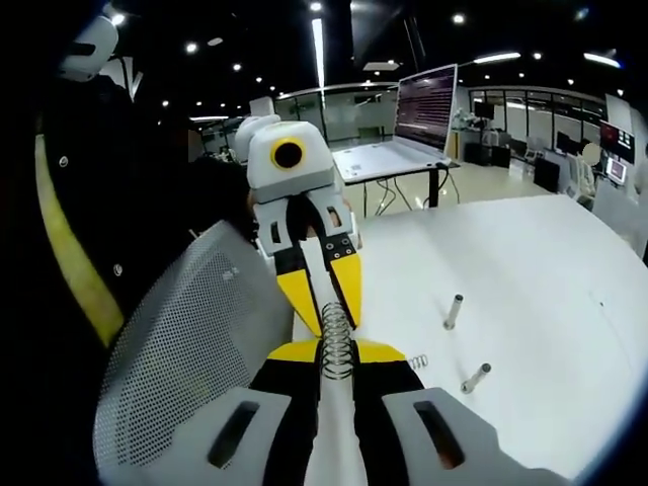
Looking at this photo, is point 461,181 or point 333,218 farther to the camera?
point 461,181

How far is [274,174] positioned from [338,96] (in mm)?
6072

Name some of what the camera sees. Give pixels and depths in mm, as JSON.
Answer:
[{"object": "loose spring", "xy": [419, 360], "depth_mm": 222}]

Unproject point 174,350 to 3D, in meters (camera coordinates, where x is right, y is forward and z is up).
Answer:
(-0.161, 0.155, -0.106)

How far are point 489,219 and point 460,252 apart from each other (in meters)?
0.205

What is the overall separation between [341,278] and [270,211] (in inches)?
3.66

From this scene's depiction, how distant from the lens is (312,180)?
0.188 m

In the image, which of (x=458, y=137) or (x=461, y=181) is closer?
(x=461, y=181)

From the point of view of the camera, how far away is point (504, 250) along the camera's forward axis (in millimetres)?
352

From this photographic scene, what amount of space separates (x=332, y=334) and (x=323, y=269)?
28.9cm

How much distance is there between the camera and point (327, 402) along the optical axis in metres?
0.199

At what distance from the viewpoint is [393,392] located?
0.060 m

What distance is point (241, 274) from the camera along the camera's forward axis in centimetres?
28.8

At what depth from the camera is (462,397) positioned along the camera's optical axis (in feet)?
0.539

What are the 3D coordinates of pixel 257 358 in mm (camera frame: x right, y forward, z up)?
(-101, 250, -152)

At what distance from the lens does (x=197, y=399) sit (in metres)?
0.143

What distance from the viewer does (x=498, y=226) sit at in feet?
1.414

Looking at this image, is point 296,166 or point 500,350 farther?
point 500,350
